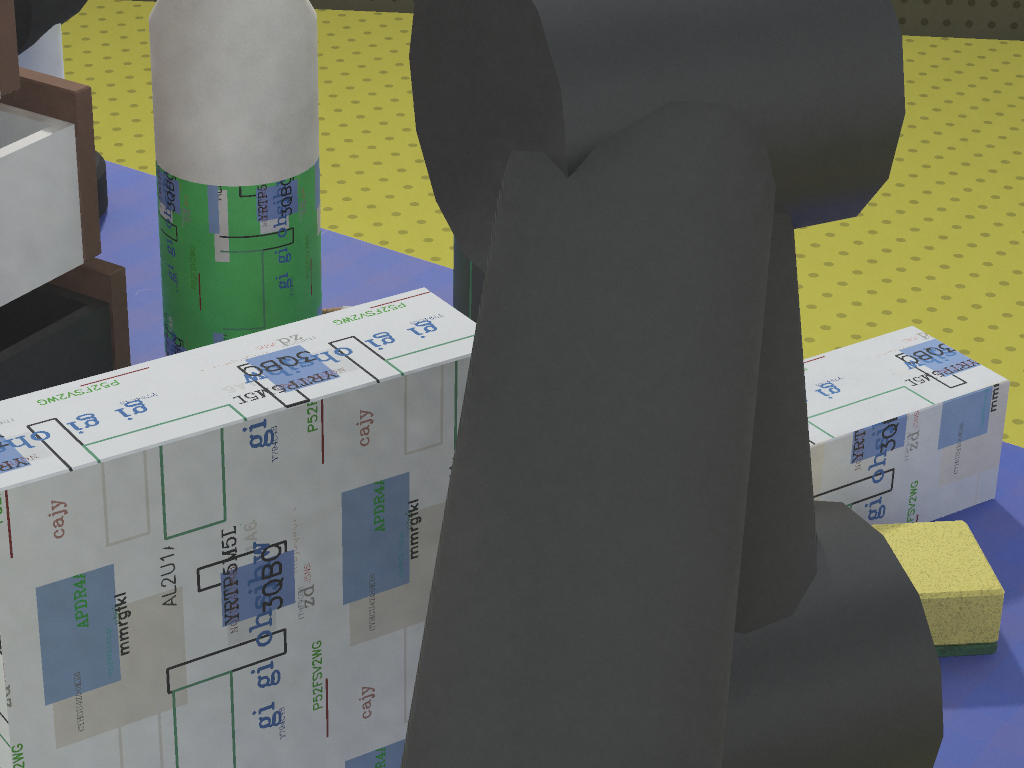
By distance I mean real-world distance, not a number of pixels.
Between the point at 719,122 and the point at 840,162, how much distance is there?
54mm

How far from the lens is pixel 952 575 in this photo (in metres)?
1.19

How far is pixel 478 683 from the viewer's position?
62.5cm

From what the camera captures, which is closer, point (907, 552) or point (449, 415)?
point (449, 415)

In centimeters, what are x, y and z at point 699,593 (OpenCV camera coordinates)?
(4.9, 5.5, 64.9)

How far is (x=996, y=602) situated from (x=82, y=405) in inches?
20.69

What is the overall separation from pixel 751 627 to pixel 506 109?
0.18m

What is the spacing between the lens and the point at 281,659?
2.877 feet

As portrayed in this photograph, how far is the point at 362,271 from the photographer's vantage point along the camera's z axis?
1.57 meters

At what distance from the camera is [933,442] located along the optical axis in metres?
1.28

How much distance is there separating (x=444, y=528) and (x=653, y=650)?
3.12 inches

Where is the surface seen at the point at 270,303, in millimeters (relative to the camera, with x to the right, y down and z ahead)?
(-130, -43, 1331)

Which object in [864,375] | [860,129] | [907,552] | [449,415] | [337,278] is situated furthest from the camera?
[337,278]

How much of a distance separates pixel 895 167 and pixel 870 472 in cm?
247.5

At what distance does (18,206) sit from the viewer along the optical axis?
1236mm

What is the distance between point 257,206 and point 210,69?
0.262 ft

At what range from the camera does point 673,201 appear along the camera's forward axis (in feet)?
2.31

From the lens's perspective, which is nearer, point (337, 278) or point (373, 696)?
point (373, 696)

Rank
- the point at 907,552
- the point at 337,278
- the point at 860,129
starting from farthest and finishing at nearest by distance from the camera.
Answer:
the point at 337,278, the point at 907,552, the point at 860,129

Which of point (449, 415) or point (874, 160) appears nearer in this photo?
point (874, 160)

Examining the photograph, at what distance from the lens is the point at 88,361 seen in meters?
1.32

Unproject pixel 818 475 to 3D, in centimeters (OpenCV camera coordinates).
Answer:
(15.4, 4.6, 124.2)

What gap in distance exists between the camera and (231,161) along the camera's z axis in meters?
1.29
